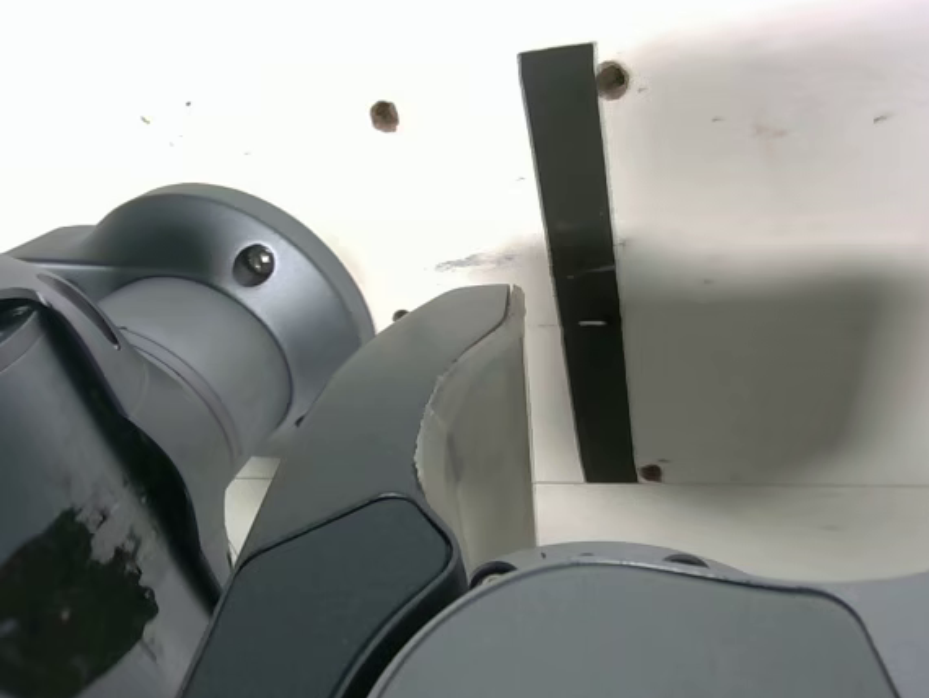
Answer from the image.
- Using depth, how far is the black strip seen at (579, 268) from the white worktop seen at (815, 173)? A rough figure will do.
- around 7 centimetres
- is the black strip over 4.5 centimetres wide
- no
- The white worktop and the black strip: which of them is farther from the lens?
- the black strip
